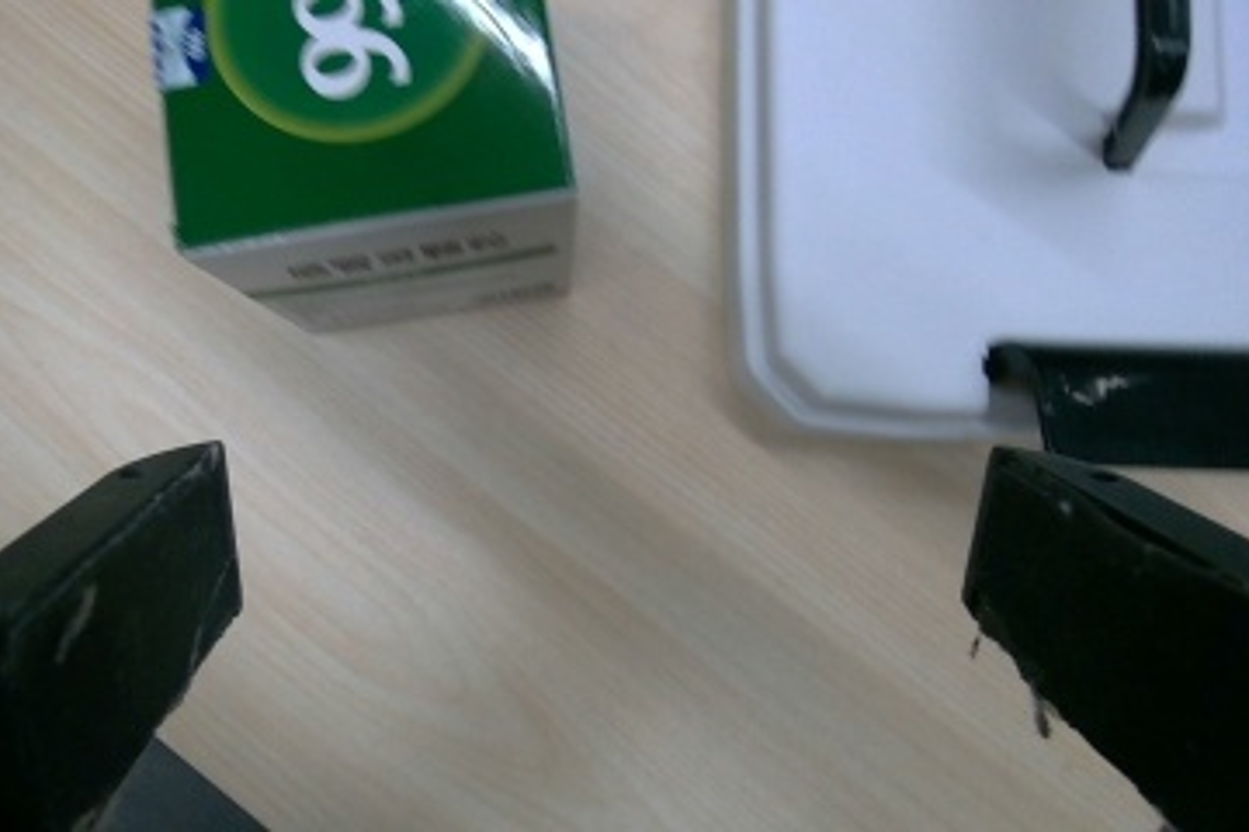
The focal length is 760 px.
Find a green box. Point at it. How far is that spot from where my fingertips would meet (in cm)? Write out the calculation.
Where the fingertips would meet: pixel (592, 459), depth: about 11.2 cm
Green box: pixel (369, 147), depth: about 13.9 cm
Forward = object depth - fingertip depth = 13.9 - 11.2 = 2.7 cm
Right of the fingertips: about -3.9 cm
Down from the fingertips: about -5.6 cm
Straight-line distance = sqrt(forward^2 + right^2 + down^2) = sqrt(2.7^2 + (-3.9)^2 + (-5.6)^2) = 7.3 cm
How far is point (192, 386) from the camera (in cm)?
21.2
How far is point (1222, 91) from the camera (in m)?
0.189
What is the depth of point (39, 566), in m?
0.061
